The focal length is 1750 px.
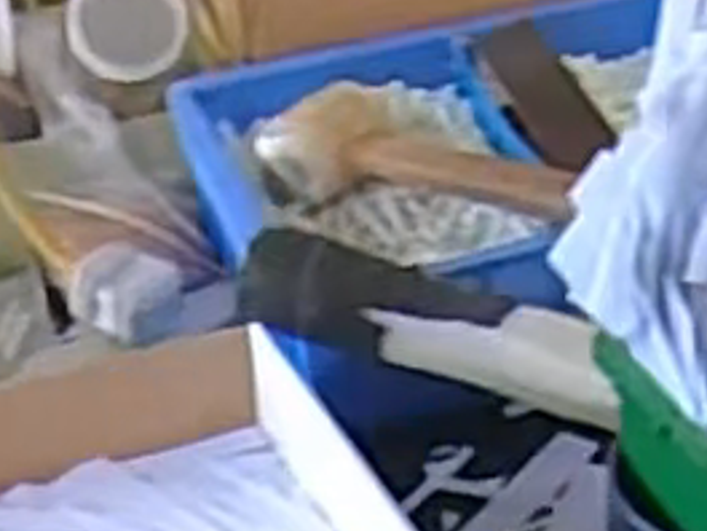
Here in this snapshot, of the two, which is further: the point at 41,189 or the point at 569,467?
the point at 41,189

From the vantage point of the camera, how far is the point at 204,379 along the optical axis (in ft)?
2.303

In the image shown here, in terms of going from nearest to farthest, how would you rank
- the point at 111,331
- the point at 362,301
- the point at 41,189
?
the point at 362,301
the point at 111,331
the point at 41,189

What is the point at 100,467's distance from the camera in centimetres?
68.7

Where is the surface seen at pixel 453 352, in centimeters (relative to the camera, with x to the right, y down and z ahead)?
(3.9, 3.3, 66.9)

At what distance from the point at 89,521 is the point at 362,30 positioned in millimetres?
352

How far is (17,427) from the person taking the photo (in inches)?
26.83

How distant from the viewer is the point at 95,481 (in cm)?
67.7

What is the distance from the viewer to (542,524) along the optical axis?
69.7cm

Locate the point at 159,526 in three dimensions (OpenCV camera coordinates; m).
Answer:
(-0.071, 0.096, 0.640)

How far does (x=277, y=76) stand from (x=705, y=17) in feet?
1.104

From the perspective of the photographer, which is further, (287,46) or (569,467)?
(287,46)

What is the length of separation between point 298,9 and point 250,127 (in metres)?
0.076

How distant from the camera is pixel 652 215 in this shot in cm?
52.9

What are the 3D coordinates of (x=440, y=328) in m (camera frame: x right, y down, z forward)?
(0.033, 0.024, 0.666)

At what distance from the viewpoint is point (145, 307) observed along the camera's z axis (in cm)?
80.8

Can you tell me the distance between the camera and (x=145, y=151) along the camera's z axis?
0.926 m

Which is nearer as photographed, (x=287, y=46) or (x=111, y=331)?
(x=111, y=331)

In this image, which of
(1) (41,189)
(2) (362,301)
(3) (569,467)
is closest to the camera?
(2) (362,301)

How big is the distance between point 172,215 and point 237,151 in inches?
1.91

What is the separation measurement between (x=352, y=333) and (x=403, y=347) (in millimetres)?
20

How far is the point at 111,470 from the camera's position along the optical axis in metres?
0.683

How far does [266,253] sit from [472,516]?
5.47 inches
